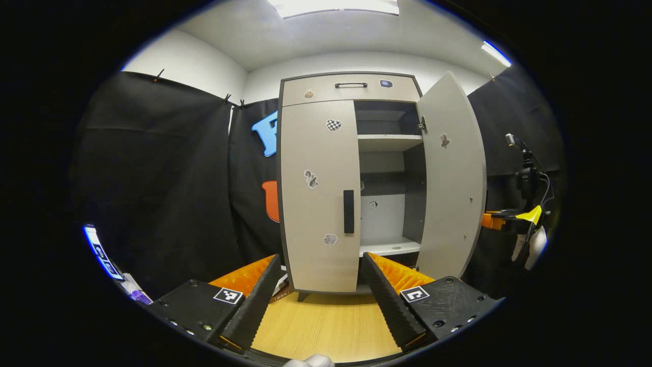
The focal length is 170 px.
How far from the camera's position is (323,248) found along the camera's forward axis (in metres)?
0.49

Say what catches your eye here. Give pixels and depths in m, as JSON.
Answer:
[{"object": "shoe cabinet", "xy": [351, 184], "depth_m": 0.468}]

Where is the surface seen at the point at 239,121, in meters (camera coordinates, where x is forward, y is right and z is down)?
(0.973, -0.606, -0.531)

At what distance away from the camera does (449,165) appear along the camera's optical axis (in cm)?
30.9

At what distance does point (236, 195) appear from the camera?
0.99 meters

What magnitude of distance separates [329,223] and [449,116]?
473 millimetres

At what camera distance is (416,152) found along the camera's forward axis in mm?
529

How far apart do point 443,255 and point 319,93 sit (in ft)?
2.21

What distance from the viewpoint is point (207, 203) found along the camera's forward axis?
0.78m

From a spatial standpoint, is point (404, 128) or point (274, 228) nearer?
point (404, 128)

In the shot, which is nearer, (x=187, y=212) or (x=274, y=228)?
(x=187, y=212)

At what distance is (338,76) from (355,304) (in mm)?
1061

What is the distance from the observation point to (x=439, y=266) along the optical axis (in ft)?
1.01

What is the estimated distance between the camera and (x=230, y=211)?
93.8 cm

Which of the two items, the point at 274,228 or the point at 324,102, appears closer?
the point at 324,102

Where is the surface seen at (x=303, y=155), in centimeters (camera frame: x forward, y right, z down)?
(47.8, -6.1, -10.5)

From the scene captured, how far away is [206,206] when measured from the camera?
764 mm

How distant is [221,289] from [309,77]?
2.158ft
